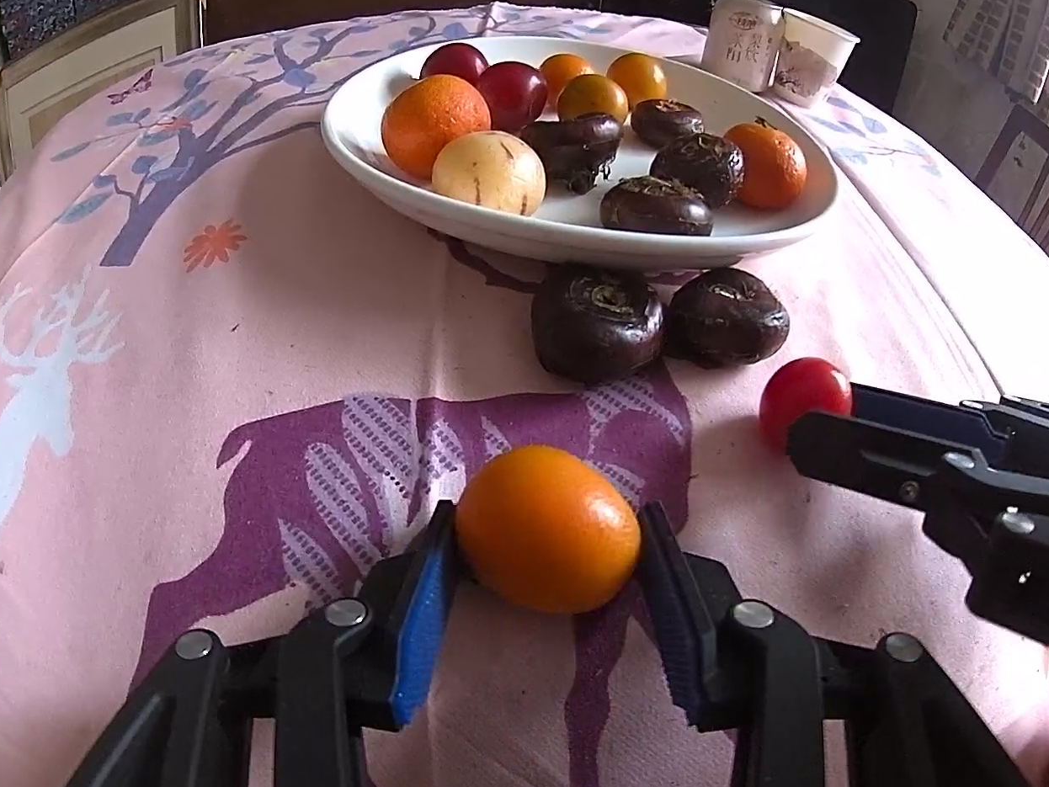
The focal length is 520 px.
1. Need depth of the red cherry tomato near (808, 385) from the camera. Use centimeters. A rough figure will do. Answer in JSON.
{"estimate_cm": 14}
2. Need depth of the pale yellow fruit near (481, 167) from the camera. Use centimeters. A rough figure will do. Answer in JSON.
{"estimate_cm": 16}
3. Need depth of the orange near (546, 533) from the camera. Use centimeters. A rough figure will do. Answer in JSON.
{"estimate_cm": 10}
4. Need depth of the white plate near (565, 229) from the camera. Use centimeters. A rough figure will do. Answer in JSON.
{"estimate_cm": 15}
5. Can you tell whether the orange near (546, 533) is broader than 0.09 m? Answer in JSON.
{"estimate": false}
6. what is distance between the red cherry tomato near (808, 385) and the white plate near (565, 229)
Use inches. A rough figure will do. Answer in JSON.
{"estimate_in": 3}
